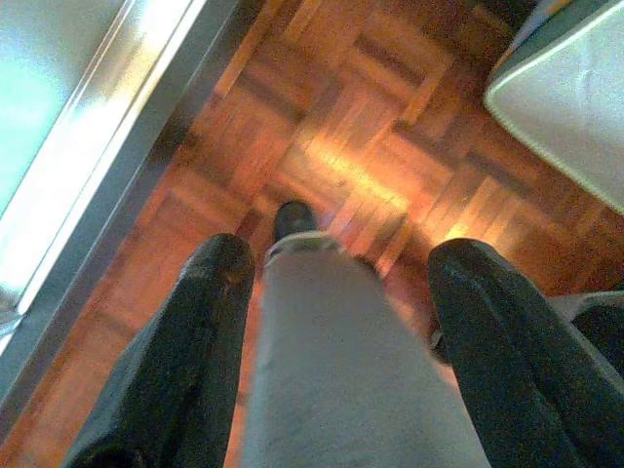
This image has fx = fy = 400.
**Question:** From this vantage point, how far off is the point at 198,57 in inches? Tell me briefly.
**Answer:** Roughly 20.7 inches.

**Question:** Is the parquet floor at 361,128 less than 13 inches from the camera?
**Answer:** No.

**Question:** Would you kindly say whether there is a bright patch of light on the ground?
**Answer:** Yes, there is.

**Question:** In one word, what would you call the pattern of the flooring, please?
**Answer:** Parquet

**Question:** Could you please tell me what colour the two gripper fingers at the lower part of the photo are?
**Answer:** The two gripper fingers are black.

